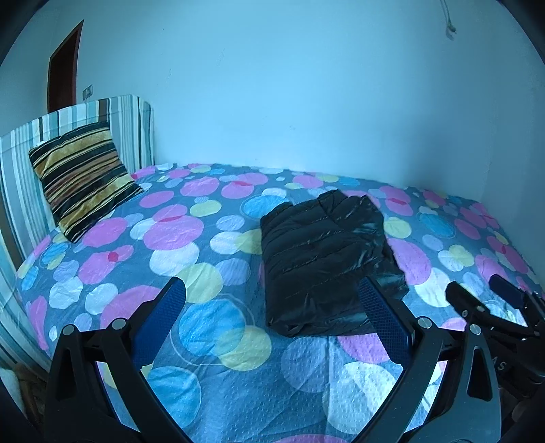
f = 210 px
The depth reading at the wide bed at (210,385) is 20 centimetres.
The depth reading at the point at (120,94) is 86 centimetres.
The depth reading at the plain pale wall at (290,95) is 77 centimetres.
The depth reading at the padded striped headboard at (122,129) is 75 centimetres.
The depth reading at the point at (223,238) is 50 centimetres.
